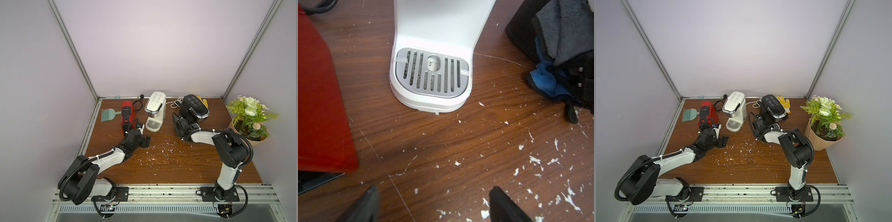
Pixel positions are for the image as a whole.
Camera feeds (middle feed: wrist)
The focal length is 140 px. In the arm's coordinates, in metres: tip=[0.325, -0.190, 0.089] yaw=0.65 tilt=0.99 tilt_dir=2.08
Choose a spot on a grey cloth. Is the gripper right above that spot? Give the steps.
Grey cloth: pixel (572, 29)
Spot straight below the gripper: (419, 185)
Gap right in the picture ≈ 0.187 m
Gap up in the picture ≈ 0.170 m
Picture right, in the arm's axes = (cos(yaw), sin(yaw)) = (cos(0.65), sin(0.65)) = (0.796, 0.605)
Picture up, in the arm's axes = (-sin(yaw), cos(yaw)) = (-0.605, 0.796)
Move = gap right · picture right + gap up · picture up = 0.187 · (0.796, 0.605) + 0.170 · (-0.605, 0.796) = (0.046, 0.248) m
New position = tip + move = (0.325, -0.190) + (0.046, 0.248) = (0.371, 0.058) m
Distance to move = √(0.046² + 0.248²) = 0.252 m
Lined up (within 0.02 m)? 0.252 ≥ 0.02, so no
